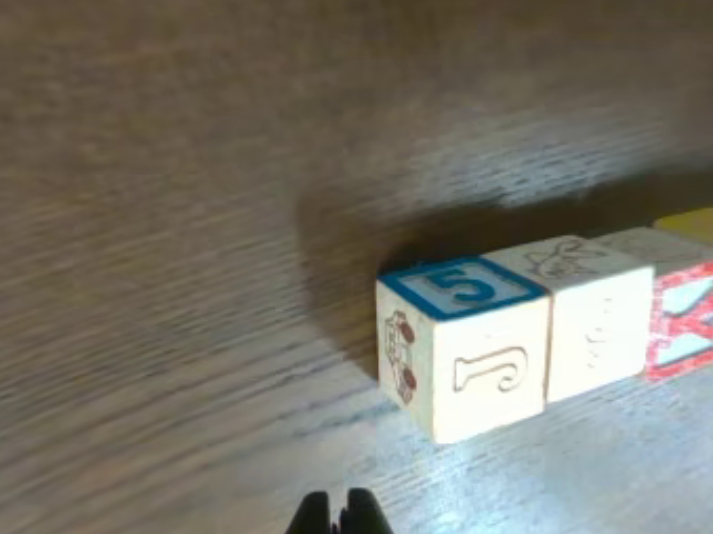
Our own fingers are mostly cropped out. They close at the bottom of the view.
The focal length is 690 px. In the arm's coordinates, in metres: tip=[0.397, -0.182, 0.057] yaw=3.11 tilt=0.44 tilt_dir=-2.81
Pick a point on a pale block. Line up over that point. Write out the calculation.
Pale block: at (592, 276)
Going straight down, the gripper lands at: (217, 345)
Gap right in the image ≈ 0.082 m
Gap up in the image ≈ 0.016 m
Image right, in the arm's axes = (cos(yaw), sin(yaw)) = (cos(3.11), sin(3.11)) = (-1.000, 0.032)
Image up, in the arm's axes = (-sin(yaw), cos(yaw)) = (-0.032, -1.000)
Move = gap right × image right + gap up × image up = 0.082 × (-1.000, 0.032) + 0.016 × (-0.032, -1.000) = (-0.083, -0.013) m
New position = tip + move = (0.397, -0.182) + (-0.083, -0.013) = (0.314, -0.195) m
Distance to move = √((-0.083)² + (-0.013)²) = 0.084 m
Already lined up (within 0.02 m)? 0.084 ≥ 0.02, so no
